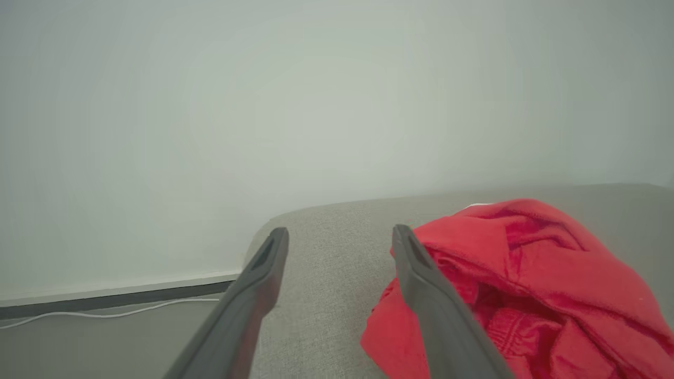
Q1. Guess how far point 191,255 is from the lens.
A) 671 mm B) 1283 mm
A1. A

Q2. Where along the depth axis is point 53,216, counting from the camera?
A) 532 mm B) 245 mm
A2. A

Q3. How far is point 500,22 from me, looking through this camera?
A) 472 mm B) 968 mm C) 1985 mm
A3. A

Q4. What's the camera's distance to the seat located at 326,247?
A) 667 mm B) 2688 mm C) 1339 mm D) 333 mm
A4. D

